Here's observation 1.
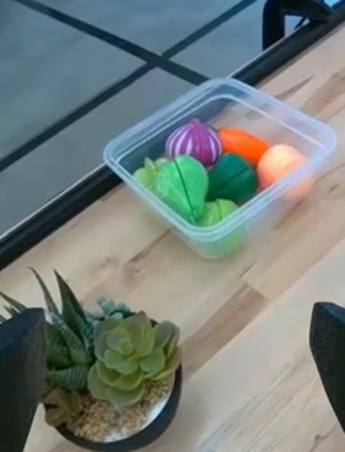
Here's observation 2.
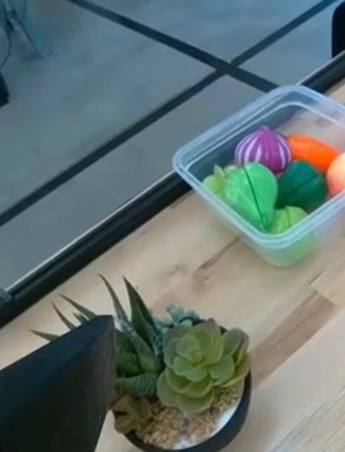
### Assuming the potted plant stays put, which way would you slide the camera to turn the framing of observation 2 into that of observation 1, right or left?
Right.

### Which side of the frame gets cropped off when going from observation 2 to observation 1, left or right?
Left.

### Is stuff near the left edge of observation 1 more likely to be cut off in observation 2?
No.

